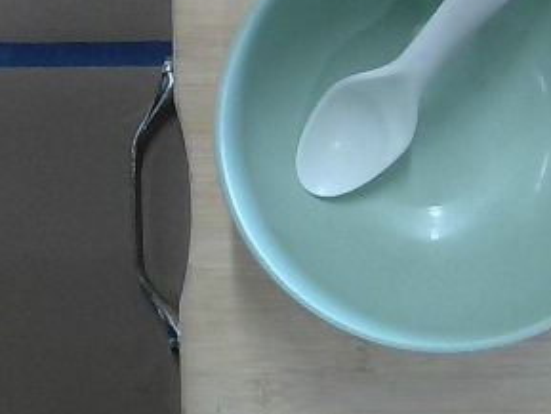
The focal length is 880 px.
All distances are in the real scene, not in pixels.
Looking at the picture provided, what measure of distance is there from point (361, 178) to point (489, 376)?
9.8 centimetres

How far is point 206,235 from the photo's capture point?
0.344m

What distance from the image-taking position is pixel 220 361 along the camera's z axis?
13.72 inches

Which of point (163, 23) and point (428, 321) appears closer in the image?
point (428, 321)

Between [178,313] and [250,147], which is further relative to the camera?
[178,313]

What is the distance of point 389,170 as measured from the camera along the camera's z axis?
0.318 metres

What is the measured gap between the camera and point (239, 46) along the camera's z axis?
10.60 inches

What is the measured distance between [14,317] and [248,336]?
0.099m

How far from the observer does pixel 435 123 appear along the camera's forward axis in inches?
12.48

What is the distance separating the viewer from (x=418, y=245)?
1.034 feet

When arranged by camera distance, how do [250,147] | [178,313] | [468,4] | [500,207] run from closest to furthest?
1. [468,4]
2. [250,147]
3. [500,207]
4. [178,313]

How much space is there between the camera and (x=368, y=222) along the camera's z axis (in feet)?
1.037

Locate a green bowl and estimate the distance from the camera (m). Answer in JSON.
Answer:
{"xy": [443, 124], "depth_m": 0.317}

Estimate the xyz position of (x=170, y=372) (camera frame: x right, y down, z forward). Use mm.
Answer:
(-43, 68, 364)

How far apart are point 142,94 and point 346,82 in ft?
0.316

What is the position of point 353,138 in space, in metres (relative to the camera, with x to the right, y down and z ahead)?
(0.027, -0.024, 0.307)

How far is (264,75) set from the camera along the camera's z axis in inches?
11.29

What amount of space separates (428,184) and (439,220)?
13mm
